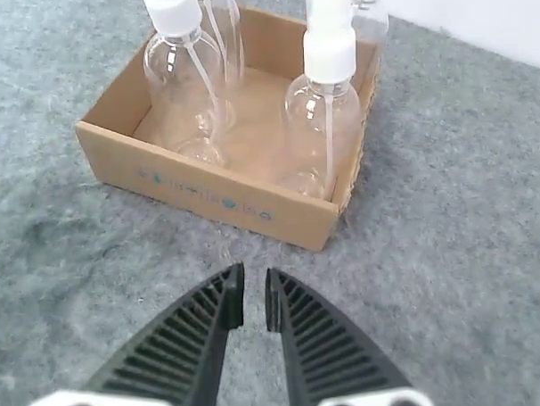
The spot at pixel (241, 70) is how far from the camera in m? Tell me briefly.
It's roughly 0.368 m from the lens.
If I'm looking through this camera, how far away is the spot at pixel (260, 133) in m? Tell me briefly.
I'd estimate 0.347 m.
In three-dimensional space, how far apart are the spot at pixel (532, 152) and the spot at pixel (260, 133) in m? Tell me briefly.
Straight line: 0.252 m.
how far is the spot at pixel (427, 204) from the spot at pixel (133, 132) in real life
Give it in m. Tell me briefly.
They're about 0.238 m apart.
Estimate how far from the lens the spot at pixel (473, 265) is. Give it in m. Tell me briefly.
Roughly 0.294 m from the viewpoint.
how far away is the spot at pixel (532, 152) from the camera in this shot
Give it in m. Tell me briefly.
Depth: 0.366 m.
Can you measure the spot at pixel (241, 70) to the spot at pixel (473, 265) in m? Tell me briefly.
About 0.254 m apart.
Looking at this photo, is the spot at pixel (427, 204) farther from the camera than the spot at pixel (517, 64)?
No.
